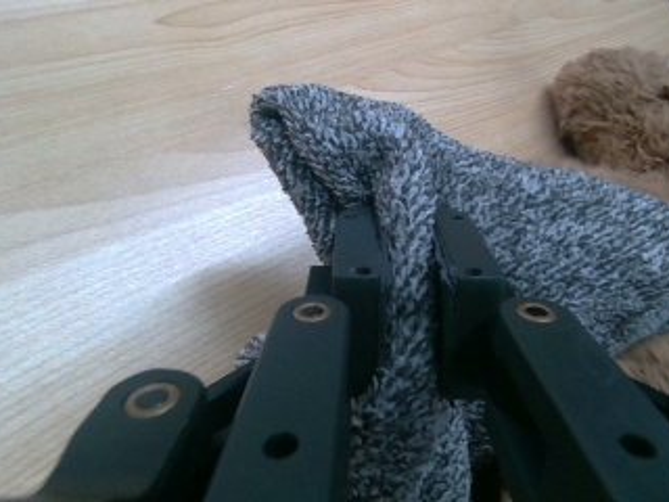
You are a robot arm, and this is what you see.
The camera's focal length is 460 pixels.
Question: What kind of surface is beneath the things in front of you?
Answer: It is a light-coloured surface with a wood grain.

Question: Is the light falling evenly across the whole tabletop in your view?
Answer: No, there is a bright patch of glare on the left side.

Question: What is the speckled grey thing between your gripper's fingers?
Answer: It is a piece of soft, knitted-looking grey fabric, possibly a garment.

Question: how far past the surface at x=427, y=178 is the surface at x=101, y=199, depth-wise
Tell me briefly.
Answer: 2.5 inches, approximately.

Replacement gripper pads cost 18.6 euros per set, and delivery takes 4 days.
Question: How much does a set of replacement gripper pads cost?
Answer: 18.6 euros

